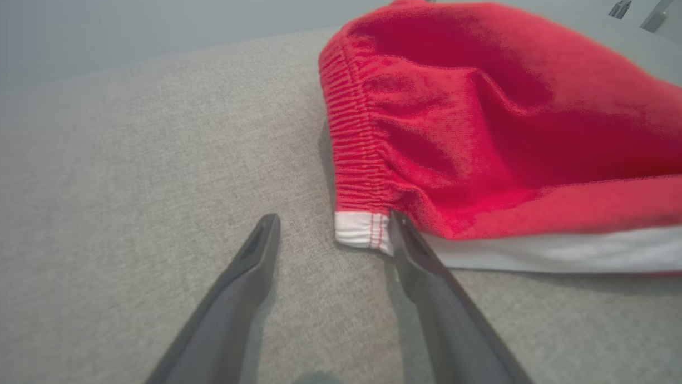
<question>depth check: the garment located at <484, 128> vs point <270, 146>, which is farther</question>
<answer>point <270, 146></answer>
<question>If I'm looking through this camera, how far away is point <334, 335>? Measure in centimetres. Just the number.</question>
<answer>9.0</answer>
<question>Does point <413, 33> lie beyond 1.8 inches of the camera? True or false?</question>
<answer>True.</answer>
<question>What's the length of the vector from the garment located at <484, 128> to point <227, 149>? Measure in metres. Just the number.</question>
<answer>0.119</answer>
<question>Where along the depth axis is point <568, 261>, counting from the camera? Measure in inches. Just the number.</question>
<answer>3.7</answer>
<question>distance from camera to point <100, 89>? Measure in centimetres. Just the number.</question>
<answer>17.7</answer>
